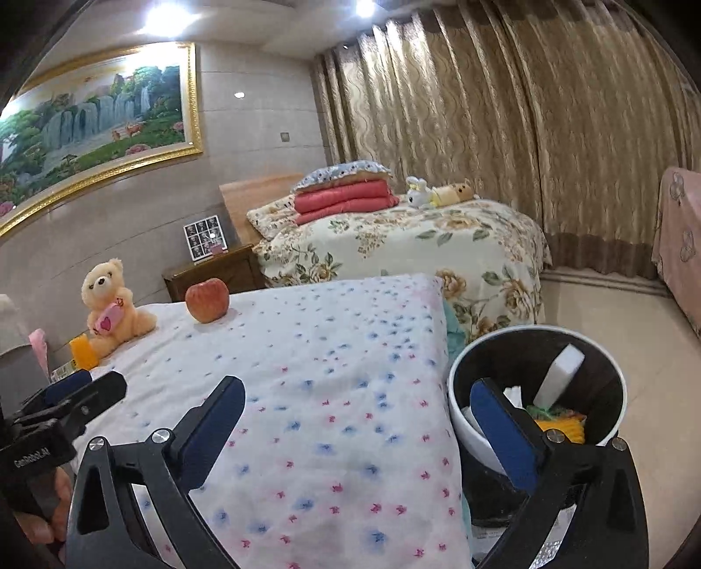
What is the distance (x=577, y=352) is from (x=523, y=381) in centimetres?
8.8

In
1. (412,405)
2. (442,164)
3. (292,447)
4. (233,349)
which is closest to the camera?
(292,447)

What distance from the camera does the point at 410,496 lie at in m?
0.133

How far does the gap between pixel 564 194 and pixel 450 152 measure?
0.896m

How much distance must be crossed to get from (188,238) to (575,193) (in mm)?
2515

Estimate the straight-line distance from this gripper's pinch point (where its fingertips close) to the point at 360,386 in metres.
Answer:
0.121

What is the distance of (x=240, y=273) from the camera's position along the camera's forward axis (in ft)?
4.752

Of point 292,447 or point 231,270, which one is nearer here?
point 292,447

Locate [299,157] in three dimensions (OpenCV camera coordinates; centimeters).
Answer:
(-50.3, -127.1, 212.1)

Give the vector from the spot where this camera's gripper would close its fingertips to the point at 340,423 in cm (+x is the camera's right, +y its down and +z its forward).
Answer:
(-1.4, 6.3, 7.4)

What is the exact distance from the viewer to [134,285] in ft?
4.091

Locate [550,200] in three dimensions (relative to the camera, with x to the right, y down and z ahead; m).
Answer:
(1.299, -0.672, 1.365)

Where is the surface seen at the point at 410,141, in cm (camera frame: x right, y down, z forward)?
(43.2, -126.3, 183.5)

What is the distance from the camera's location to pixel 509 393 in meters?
0.214

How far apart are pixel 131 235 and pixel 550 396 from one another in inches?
76.16

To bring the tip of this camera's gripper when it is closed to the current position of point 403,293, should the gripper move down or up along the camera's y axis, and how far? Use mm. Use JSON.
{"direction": "up", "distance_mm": 47}

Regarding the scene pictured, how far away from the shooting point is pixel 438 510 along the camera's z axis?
123 mm

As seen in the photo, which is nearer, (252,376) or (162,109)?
(252,376)

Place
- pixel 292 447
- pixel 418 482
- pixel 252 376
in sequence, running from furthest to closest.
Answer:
pixel 252 376 > pixel 292 447 > pixel 418 482

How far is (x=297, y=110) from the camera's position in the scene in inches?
78.55

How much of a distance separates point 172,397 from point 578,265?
2168mm

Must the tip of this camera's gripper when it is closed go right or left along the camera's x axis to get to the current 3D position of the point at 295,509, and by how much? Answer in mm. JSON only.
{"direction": "left", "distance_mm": 41}

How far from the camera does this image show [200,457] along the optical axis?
0.211 feet

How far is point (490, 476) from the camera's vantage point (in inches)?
6.47

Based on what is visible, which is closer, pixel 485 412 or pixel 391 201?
pixel 485 412

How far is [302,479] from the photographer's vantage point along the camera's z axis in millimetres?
156

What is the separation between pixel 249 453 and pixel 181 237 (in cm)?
174.2
